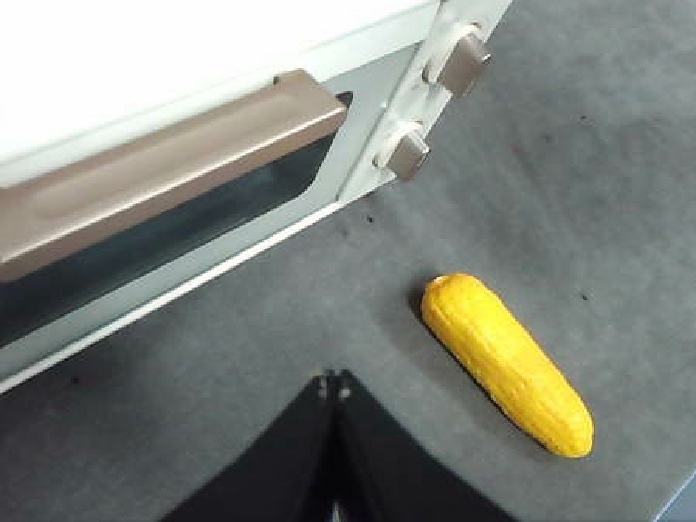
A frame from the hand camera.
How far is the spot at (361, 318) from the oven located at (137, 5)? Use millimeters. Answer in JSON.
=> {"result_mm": 256}
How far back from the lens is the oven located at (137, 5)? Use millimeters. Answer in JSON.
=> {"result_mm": 246}
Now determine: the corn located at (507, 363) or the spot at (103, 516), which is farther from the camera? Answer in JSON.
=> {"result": "corn located at (507, 363)"}
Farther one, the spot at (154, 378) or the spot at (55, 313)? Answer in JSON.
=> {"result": "spot at (154, 378)"}
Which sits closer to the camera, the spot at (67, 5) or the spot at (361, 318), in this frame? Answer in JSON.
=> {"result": "spot at (67, 5)"}
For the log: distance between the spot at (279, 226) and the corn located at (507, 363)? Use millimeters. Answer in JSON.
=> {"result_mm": 162}
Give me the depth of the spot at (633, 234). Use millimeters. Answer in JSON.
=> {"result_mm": 568}
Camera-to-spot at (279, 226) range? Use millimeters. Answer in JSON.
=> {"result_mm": 416}
